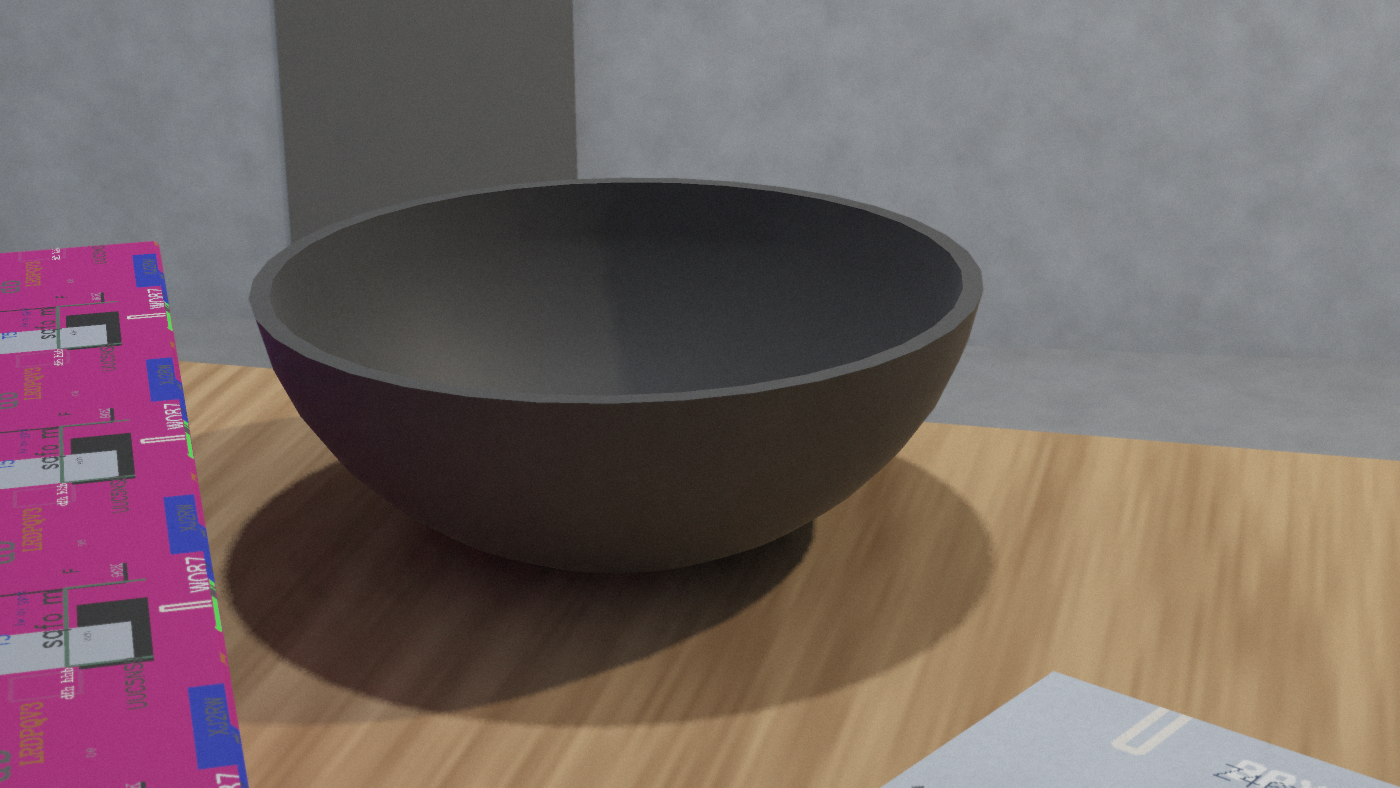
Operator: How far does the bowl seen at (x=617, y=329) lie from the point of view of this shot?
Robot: About 41.0 cm.
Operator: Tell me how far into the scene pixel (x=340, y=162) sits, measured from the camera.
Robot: About 277.7 cm.
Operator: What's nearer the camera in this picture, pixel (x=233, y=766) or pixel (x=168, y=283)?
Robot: Pixel (x=233, y=766).
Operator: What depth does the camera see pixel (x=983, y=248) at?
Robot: About 272.6 cm.
